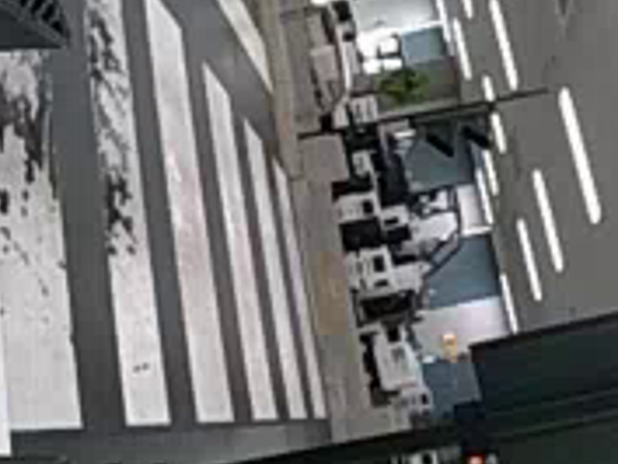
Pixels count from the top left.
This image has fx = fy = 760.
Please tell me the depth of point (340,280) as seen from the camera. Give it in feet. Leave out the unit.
25.4

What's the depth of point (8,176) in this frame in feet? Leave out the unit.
7.3

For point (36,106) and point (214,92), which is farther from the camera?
point (214,92)

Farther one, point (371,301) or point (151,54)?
point (371,301)

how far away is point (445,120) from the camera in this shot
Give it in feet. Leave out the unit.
24.4

